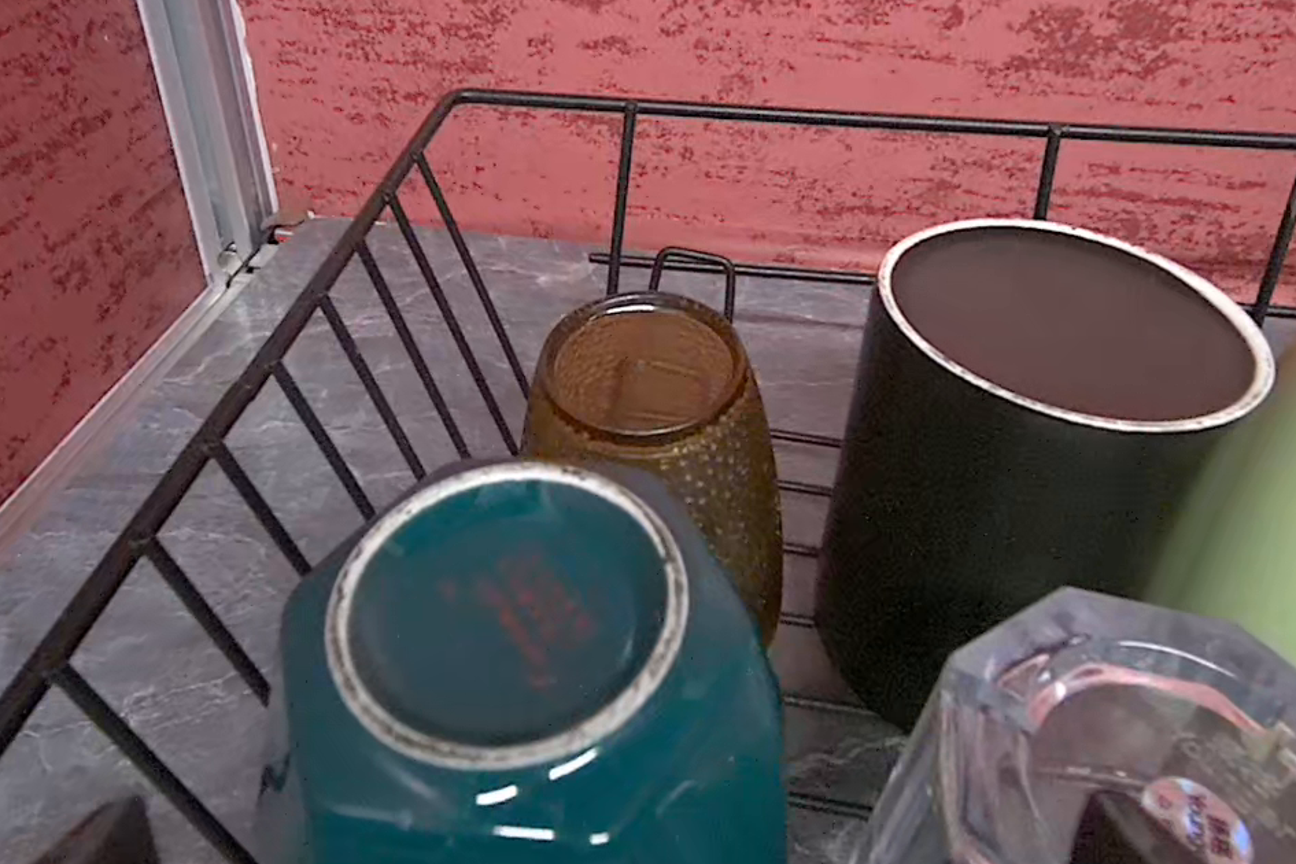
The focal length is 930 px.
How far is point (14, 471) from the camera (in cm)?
40.1
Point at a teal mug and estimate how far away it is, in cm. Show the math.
Pixel: (514, 759)
Edge pixels: (261, 803), (786, 803)
Size in the image = 786 - 261 = 525 px
True size: about 6.3 cm
Distance = focal length * true size / size in the image = 930 * 6.3 / 525 = 11.2 cm
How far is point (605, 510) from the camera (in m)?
0.129
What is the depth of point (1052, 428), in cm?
17.0
